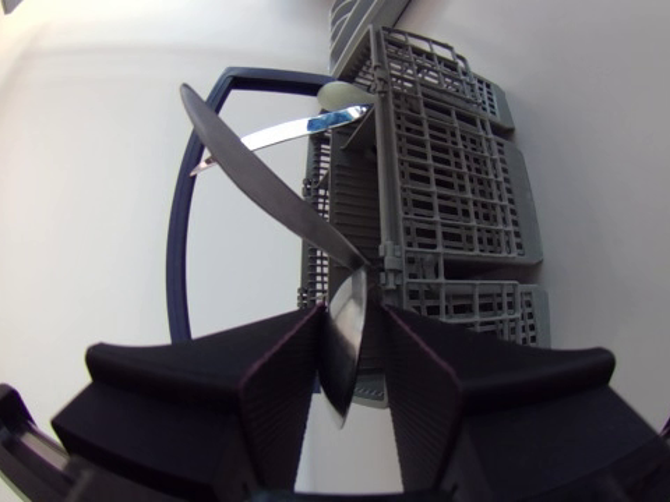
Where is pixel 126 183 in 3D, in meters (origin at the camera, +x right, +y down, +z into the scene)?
(-0.492, -0.148, 0.615)

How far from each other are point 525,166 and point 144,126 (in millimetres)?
820

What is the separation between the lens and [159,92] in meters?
0.69

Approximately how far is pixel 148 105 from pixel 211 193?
0.33 metres

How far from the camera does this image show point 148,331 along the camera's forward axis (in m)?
0.56

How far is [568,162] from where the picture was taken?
0.496 ft

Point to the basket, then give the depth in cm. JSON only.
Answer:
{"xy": [454, 183], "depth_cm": 15.6}

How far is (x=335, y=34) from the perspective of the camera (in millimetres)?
525

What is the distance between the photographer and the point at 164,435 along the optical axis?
3.7cm

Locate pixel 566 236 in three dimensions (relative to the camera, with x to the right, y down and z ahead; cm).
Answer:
(13.8, -0.6, 15.4)

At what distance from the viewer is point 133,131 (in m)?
0.64

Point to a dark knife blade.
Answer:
[267, 173]

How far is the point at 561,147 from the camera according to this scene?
155mm

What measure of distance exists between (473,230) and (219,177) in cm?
66.1

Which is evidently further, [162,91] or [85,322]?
[162,91]

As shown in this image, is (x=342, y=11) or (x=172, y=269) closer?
(x=172, y=269)

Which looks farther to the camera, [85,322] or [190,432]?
[85,322]

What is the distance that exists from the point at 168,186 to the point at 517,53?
70.9cm

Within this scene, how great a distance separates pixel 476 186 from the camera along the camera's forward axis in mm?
161
